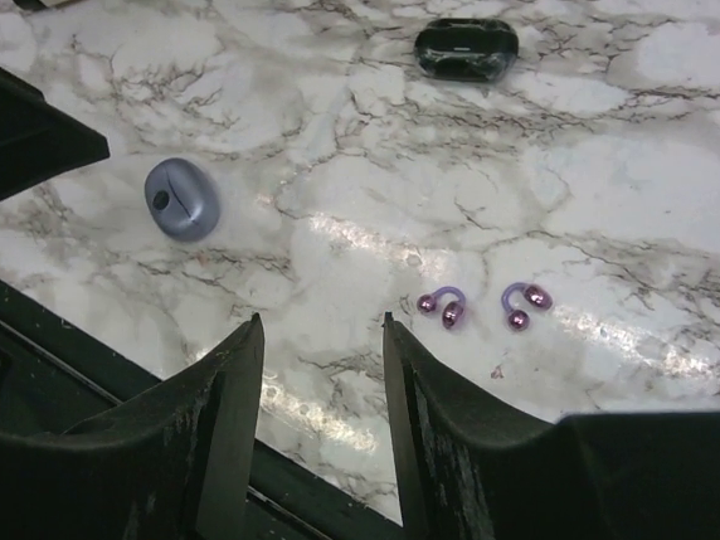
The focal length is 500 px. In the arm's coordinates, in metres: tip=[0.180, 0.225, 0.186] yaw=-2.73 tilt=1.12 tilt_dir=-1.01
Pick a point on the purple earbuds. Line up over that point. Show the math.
Purple earbuds: at (451, 316)
Going straight down, the gripper lands at: (410, 358)
Gap right in the image ≈ 0.028 m
Gap up in the image ≈ 0.024 m
Image right, in the arm's axes = (cos(yaw), sin(yaw)) = (cos(-2.73), sin(-2.73)) = (-0.916, -0.400)
Image up, in the arm's axes = (-sin(yaw), cos(yaw)) = (0.400, -0.916)
Move = gap right * image right + gap up * image up = 0.028 * (-0.916, -0.400) + 0.024 * (0.400, -0.916) = (-0.016, -0.033) m
Target = tip + move = (0.180, 0.225) + (-0.016, -0.033) = (0.164, 0.192) m
Distance to move = sqrt((-0.016)^2 + (-0.033)^2) = 0.037 m
Lined up before the move (within 0.02 m)? 0.037 >= 0.02, so no
